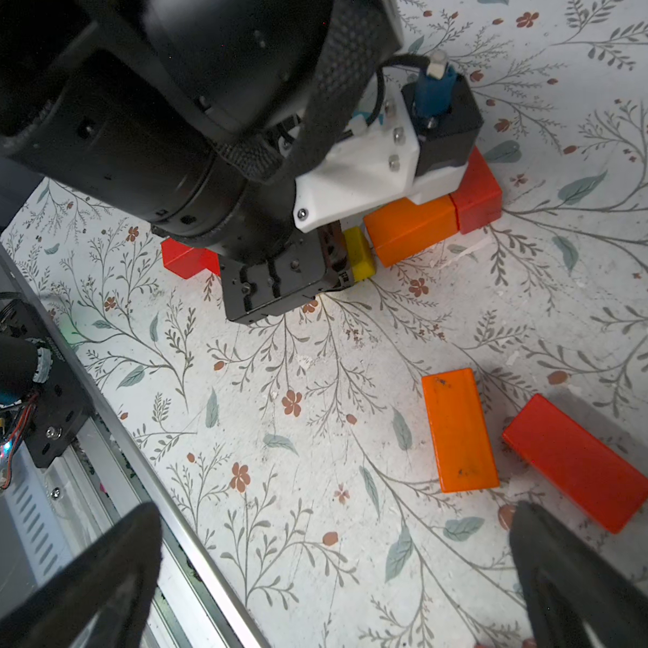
> How far do I need to slide sideways to line up with the orange block at pixel [467, 471]? I need it in centimeters.
About 6.5 centimetres to the right, I think.
> How far in front of the tool tip does the orange block at pixel [467, 471] sit along the tool axis, ignoring sideways offset? I need it in centimeters.
The orange block at pixel [467, 471] is 7.6 centimetres ahead.
